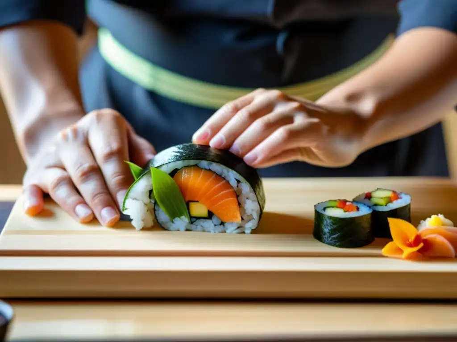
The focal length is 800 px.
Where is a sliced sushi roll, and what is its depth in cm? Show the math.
Position in the image: (196, 191)
Edge pixels: (129, 190), (263, 193)
Size in the image = sqrt((263 - 129)^2 + (193 - 190)^2) = 134 px
True size ≈ 13.1 cm
Distance from the camera = focal length * true size / size in the image = 800 * 13.1 / 134 = 78.2 cm
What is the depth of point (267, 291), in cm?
70.4
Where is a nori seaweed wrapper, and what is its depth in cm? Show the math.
Position in the image: (213, 158)
Edge pixels: (160, 151), (261, 179)
Size in the image = sqrt((261 - 160)^2 + (179 - 151)^2) = 105 px
True size ≈ 10.2 cm
Distance from the camera = focal length * true size / size in the image = 800 * 10.2 / 105 = 77.7 cm
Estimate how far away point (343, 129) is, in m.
0.84
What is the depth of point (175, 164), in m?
0.78
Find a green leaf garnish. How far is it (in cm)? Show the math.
Position in the image: (168, 195)
Edge pixels: (151, 167), (189, 222)
Size in the image = sqrt((189 - 151)^2 + (222 - 167)^2) = 67 px
True size ≈ 6.5 cm
Distance from the camera = focal length * true size / size in the image = 800 * 6.5 / 67 = 77.6 cm
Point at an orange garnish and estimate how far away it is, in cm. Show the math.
Position in the image: (419, 242)
Edge pixels: (387, 243), (456, 243)
Size in the image = 456 - 387 = 69 px
True size ≈ 6.3 cm
Distance from the camera = focal length * true size / size in the image = 800 * 6.3 / 69 = 73.0 cm
